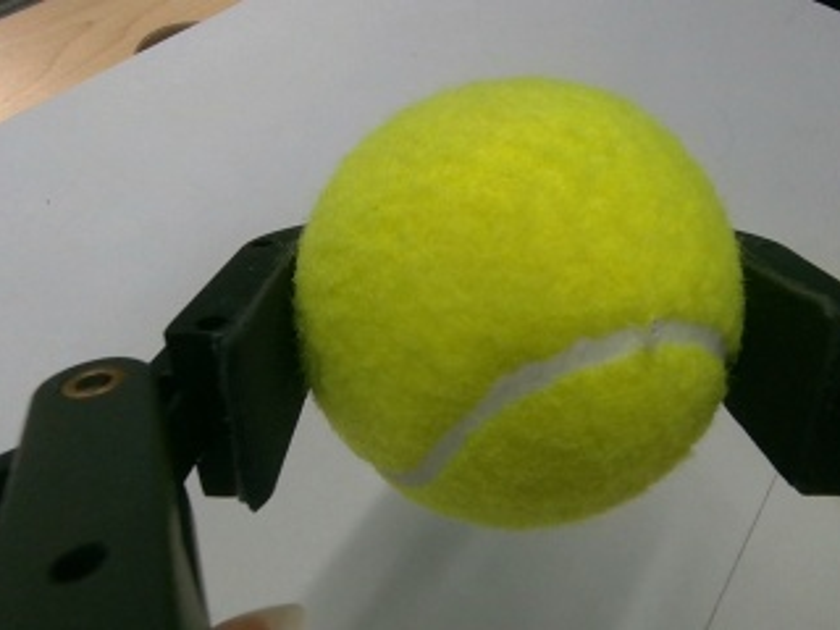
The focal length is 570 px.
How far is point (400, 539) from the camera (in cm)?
15.2
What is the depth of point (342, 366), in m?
0.080
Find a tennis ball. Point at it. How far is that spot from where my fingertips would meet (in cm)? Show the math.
Where the fingertips would meet: pixel (494, 290), depth ≈ 10.8 cm
Tennis ball: pixel (518, 263), depth ≈ 6.7 cm
Forward = object depth - fingertip depth = 6.7 - 10.8 = -4.1 cm
Right of the fingertips ≈ 0.1 cm
Down from the fingertips ≈ -0.1 cm
Straight-line distance = √(forward² + right² + down²) = √((-4.1)² + 0.1² + (-0.1)²) = 4.1 cm
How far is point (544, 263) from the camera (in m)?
0.067
